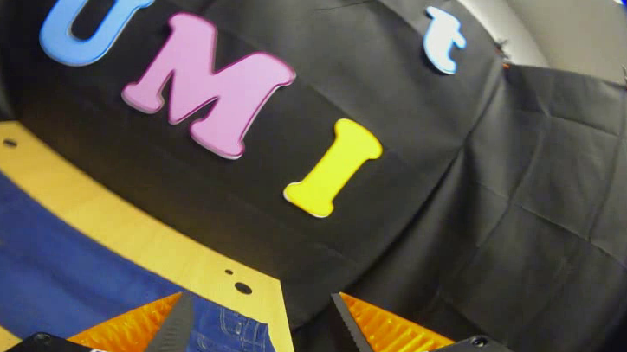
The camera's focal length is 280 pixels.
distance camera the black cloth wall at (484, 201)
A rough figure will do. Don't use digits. eighty-one centimetres
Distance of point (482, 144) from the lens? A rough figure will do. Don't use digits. eighty-seven centimetres
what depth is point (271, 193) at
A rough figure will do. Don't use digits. seventy-eight centimetres
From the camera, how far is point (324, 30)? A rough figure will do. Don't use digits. sixty-eight centimetres
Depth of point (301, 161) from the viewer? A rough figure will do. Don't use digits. seventy-seven centimetres
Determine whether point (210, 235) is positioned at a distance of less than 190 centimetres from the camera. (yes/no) yes
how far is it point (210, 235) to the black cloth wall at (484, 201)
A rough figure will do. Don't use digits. ninety centimetres
